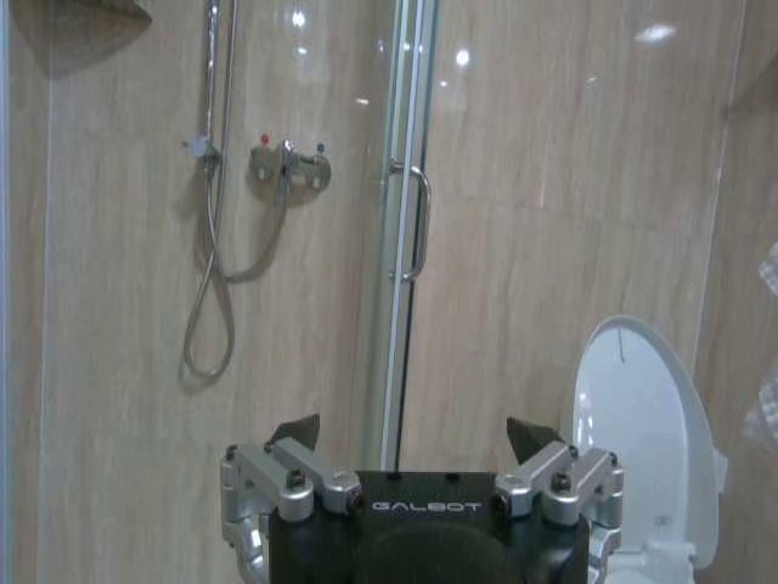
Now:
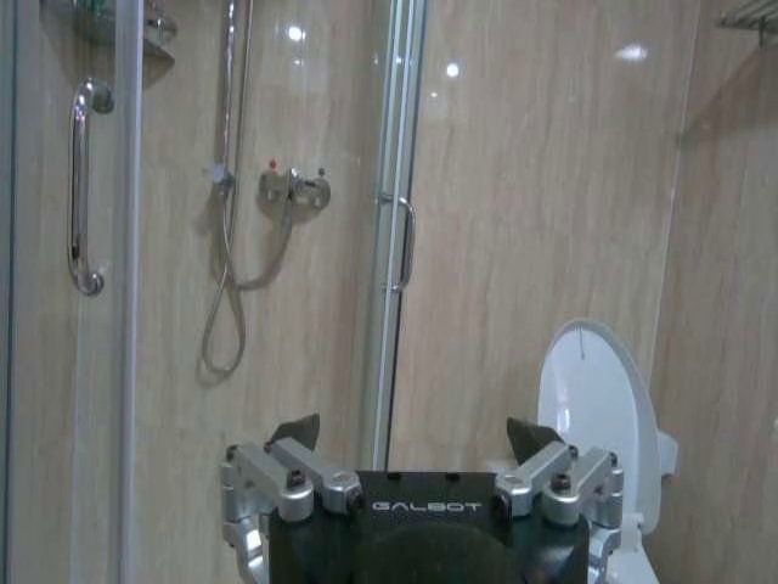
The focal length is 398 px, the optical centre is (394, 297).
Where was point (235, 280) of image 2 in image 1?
[222, 271]
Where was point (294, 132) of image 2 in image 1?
[290, 102]
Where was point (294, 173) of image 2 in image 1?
[288, 146]
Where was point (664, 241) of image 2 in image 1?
[708, 228]
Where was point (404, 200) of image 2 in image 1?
[416, 169]
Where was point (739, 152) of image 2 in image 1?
out of view
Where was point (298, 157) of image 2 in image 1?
[294, 130]
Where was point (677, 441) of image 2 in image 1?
[727, 456]
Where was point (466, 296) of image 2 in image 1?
[485, 289]
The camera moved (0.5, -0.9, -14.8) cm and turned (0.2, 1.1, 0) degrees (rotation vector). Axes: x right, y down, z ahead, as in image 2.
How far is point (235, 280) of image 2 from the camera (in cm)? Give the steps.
In image 1: (222, 271)
Lens distortion: small
With the camera's turn undone = (222, 271) rotated by (-0.2, -1.1, 0) degrees = (213, 272)
Shift in x = 213 − 235 = -22 px
Pixels from centre = 213 − 394 = -181 px
Depth = (focal length × move right − pixels from centre × move ahead) / shift = (398 × 0.5 − (-181) × (-14.8)) / (-22) = (199 − 2678.8) / (-22) = -2479.8 / (-22) = 112.7 cm
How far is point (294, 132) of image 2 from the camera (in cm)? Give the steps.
In image 1: (290, 102)
Lens distortion: small, but non-square pixels can throw off triangulation
Depth ≈ 116.9 cm
